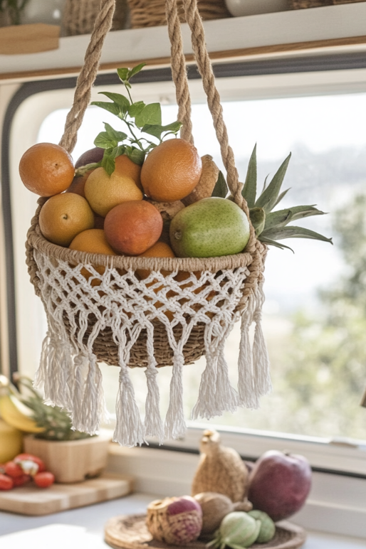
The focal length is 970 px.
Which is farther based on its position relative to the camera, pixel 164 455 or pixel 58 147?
pixel 164 455

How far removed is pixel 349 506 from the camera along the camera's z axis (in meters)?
2.12

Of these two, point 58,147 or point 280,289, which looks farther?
point 280,289

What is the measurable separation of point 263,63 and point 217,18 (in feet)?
0.62

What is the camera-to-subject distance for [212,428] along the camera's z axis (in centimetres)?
241

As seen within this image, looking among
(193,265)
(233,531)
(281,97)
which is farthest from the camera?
(281,97)

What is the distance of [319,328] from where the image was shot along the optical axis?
6073 millimetres

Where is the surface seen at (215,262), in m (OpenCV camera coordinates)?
(0.04, -0.01, 1.09)

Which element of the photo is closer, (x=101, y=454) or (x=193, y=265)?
(x=193, y=265)

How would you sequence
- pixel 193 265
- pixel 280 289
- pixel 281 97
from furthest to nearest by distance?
pixel 280 289 > pixel 281 97 > pixel 193 265

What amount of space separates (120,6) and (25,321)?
2.97 feet

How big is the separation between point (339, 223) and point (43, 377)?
181 inches

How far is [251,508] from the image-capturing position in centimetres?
199

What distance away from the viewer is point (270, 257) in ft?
9.01

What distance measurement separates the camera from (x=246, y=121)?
2.42 metres

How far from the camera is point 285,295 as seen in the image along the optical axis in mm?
4811

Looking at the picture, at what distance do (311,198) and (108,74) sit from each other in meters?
0.57

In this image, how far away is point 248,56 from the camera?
6.14 feet

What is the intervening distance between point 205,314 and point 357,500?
114 cm

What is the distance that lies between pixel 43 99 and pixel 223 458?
1070mm

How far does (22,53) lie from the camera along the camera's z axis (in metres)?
2.17

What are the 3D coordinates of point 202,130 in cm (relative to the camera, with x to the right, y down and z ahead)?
(5, -36, 242)

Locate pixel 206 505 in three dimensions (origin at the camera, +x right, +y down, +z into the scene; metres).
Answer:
(0.05, 0.46, 1.95)
